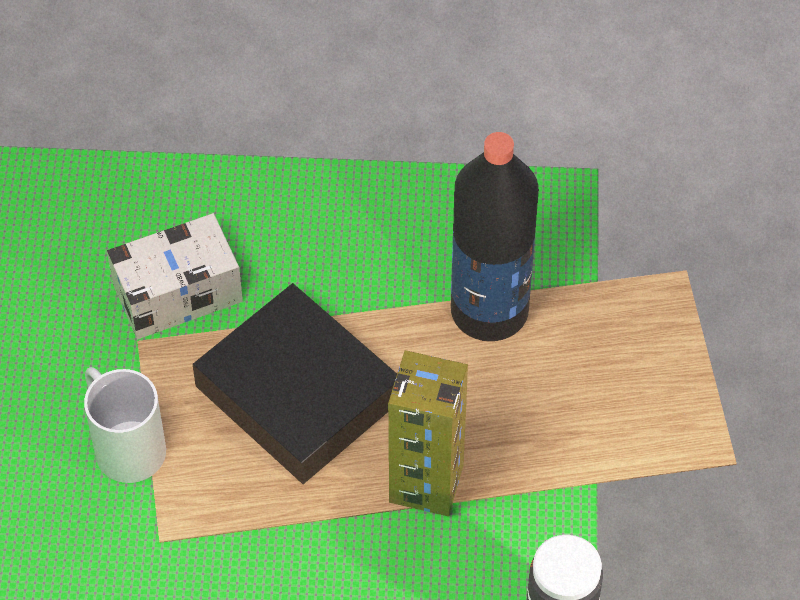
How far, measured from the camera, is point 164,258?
266.8 centimetres

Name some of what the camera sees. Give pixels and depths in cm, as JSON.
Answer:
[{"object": "jar", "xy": [565, 570], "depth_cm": 237.9}, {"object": "box", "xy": [296, 382], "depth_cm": 260.7}]

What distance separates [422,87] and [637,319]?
119.2cm

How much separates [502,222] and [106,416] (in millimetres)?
481

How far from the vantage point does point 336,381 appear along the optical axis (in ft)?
8.554

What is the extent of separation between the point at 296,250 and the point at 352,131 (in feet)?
3.397

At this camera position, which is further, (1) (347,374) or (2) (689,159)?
(2) (689,159)

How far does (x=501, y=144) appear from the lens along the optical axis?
8.050ft

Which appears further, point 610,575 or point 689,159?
point 689,159

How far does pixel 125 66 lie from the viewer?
12.614 ft

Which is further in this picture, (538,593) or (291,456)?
(291,456)

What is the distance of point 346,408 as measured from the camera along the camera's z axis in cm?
258.9

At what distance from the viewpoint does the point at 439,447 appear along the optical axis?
8.047 feet

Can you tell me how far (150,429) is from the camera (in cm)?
252.9

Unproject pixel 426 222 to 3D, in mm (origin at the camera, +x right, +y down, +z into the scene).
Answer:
(30, -89, 2782)

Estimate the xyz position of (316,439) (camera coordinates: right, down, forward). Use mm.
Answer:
(-89, 148, 2569)

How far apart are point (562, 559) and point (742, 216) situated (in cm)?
140.5

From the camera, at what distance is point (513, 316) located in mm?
2662
